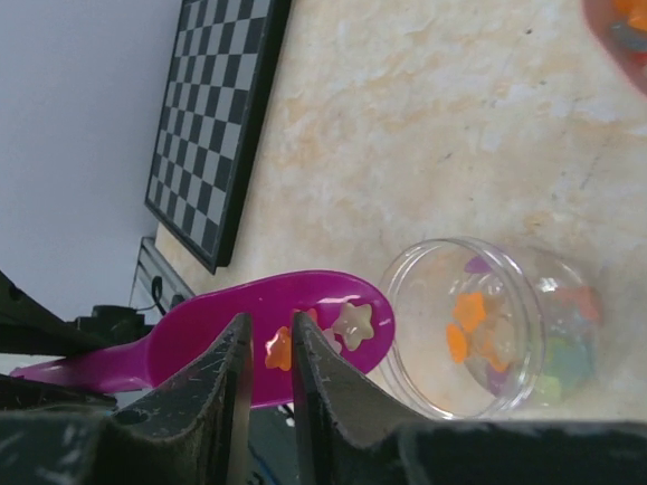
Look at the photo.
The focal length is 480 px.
pixel x=101, y=315 camera distance:
47.0 cm
pixel x=10, y=321 depth (from camera):
20.4 cm
measured depth of pixel x=624, y=107:
22.6 cm
pixel x=70, y=274 distance to camera:
74.1 cm
real distance pixel x=152, y=176 to pixel x=463, y=310:
58.8 cm
depth reading for pixel x=97, y=301:
77.8 cm
